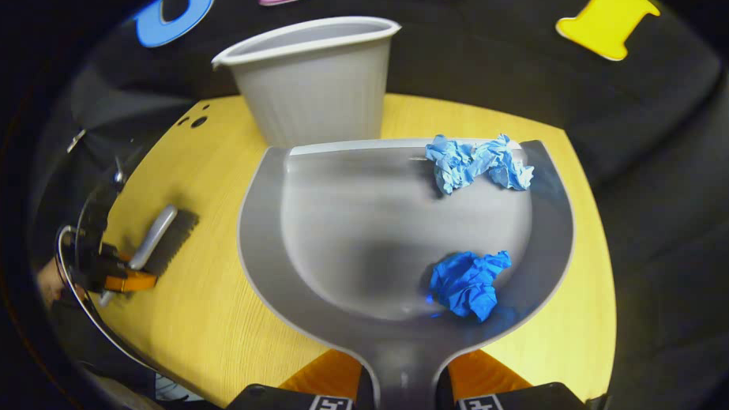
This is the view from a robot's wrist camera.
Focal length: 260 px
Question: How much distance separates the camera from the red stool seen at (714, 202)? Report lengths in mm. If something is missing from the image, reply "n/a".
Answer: n/a

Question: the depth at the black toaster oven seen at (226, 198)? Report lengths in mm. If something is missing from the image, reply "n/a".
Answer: n/a

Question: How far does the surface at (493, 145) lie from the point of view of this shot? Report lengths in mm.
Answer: It's roughly 153 millimetres from the lens.

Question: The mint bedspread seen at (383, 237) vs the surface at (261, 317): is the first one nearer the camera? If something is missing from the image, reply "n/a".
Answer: n/a

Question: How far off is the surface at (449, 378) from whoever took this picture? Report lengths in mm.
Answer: 75 millimetres or so.

